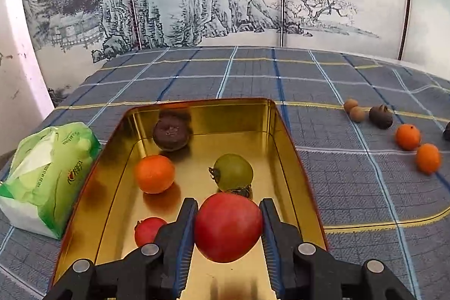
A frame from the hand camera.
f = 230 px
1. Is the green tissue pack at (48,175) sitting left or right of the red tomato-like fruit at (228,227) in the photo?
Left
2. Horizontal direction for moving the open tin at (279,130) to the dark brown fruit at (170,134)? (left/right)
Left
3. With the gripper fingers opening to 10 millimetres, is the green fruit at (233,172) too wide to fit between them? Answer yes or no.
Yes
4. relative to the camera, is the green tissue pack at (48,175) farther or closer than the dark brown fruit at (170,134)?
Closer
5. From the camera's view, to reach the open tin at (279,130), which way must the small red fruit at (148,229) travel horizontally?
Right
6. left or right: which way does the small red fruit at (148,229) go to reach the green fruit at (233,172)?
Right
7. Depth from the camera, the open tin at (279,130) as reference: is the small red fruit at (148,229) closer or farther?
Closer
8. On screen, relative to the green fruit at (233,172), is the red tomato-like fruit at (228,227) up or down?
Down
